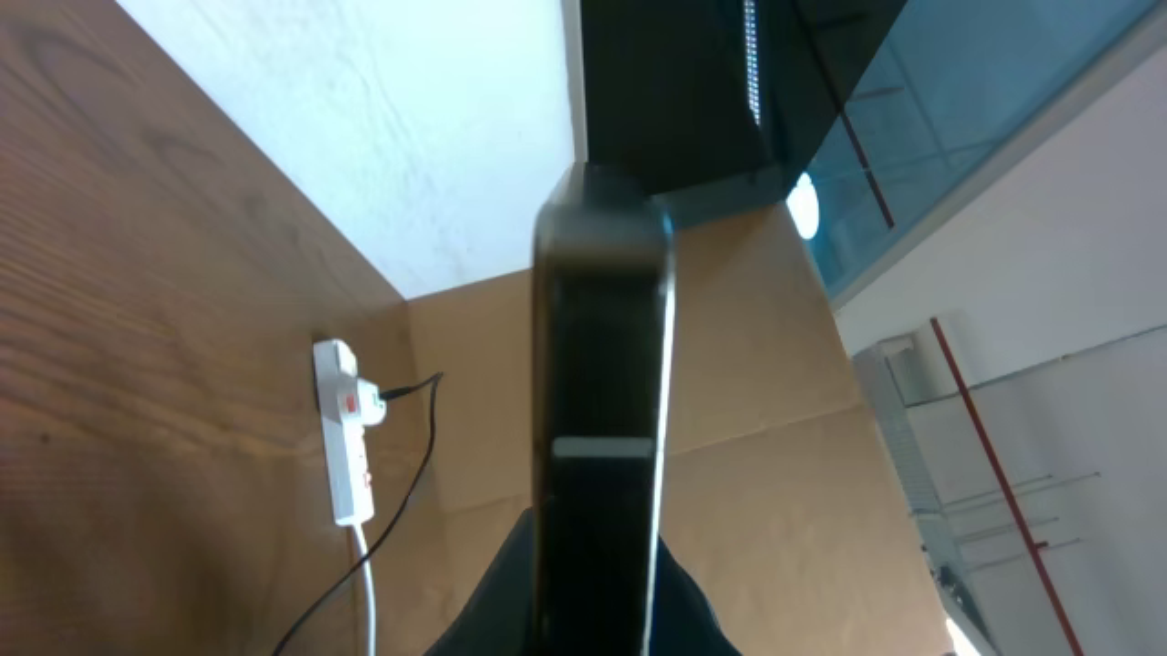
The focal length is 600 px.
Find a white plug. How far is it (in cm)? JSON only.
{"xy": [354, 409], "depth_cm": 64.1}
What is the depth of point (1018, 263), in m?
1.999
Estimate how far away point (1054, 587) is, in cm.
295.8
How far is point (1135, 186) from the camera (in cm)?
151.9
